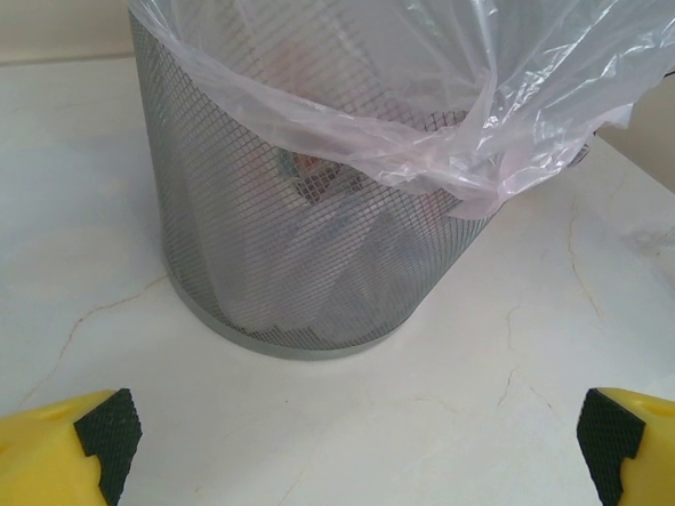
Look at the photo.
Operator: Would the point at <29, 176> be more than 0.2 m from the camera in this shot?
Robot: yes
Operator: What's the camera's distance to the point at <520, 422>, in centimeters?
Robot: 31.8 cm
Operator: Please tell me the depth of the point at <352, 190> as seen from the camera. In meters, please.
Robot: 0.180 m
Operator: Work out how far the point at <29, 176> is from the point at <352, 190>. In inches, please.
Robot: 11.7 in
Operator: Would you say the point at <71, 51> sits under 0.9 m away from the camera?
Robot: yes
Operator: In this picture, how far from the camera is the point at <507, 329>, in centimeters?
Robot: 37.0 cm
